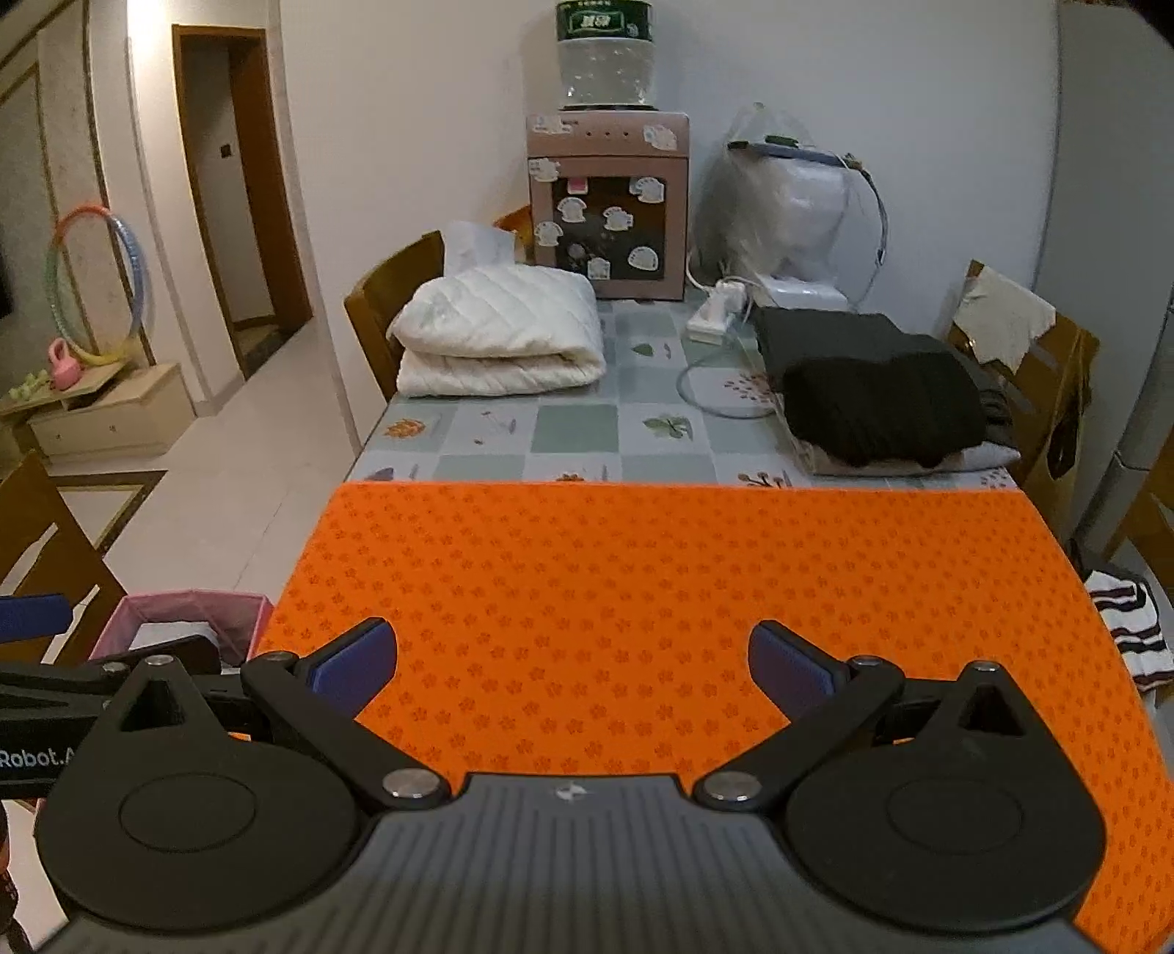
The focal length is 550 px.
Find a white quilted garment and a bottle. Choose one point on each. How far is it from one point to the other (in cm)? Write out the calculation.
White quilted garment: at (491, 329), depth: about 64.3 cm
Bottle: at (605, 37), depth: about 67.6 cm
Offset across the image: about 58.0 cm
Depth offset = 67.6 - 64.3 = 3.3 cm
Straight-line distance = sqrt(offset across the image^2 + depth offset^2) = sqrt(58.0^2 + 3.3^2) = 58.1 cm
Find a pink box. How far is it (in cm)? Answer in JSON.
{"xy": [238, 617], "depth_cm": 59.1}
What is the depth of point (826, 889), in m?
0.037
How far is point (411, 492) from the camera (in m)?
0.534
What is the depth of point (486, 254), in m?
0.890
